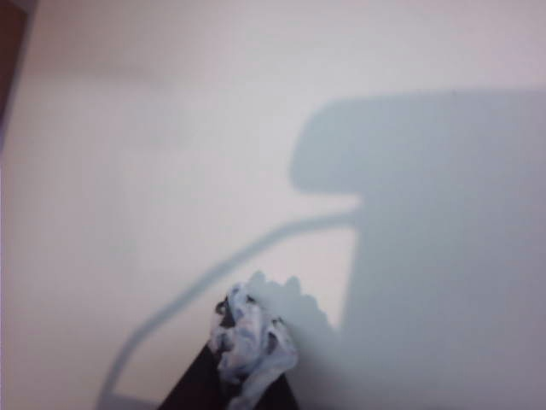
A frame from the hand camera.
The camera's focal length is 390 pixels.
Input: Which is closer to where the photo was taken from, the spot at [146, 386] or the spot at [474, 178]?
Options: the spot at [474, 178] | the spot at [146, 386]
Output: the spot at [474, 178]
Input: Looking at this photo, what's the depth of the spot at [47, 307]?
Options: 7.3 cm | 14.0 cm
Output: 14.0 cm
Input: Which has the larger depth value, the spot at [331, 249] or the spot at [40, 196]?
Options: the spot at [40, 196] | the spot at [331, 249]
Output: the spot at [40, 196]
Input: If I'm looking through this camera, how far away is the spot at [423, 254]?
Options: 34.1 cm | 10.4 cm | 61.6 cm | 18.8 cm
Output: 10.4 cm
Input: Depth reading at the spot at [285, 246]?
Options: 4.2 cm | 19.1 cm | 11.6 cm | 7.0 cm
Output: 11.6 cm
Input: Report the point-to-point distance between the spot at [285, 246] and the spot at [423, 254].
Options: 8.3 cm | 3.8 cm | 5.7 cm
Output: 3.8 cm
Input: Distance from the spot at [474, 178] to the spot at [146, 386]?
Options: 5.6 cm | 11.6 cm
Output: 11.6 cm
Input: Distance between the spot at [331, 249] and the spot at [40, 196] please
Options: 2.5 cm | 11.0 cm | 5.2 cm
Output: 11.0 cm
